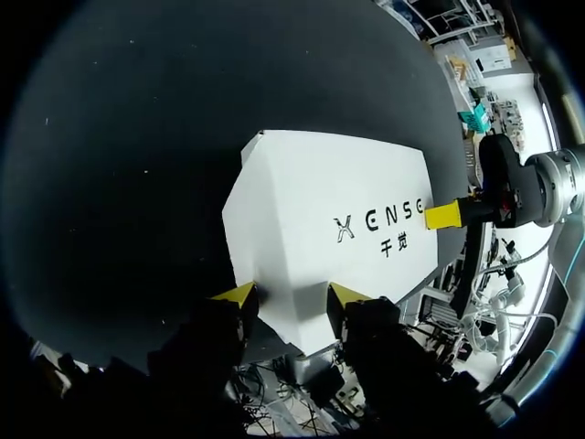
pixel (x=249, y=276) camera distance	0.12 m
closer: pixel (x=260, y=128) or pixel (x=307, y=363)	pixel (x=260, y=128)
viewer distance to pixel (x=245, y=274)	0.12 m
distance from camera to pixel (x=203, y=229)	0.13 m
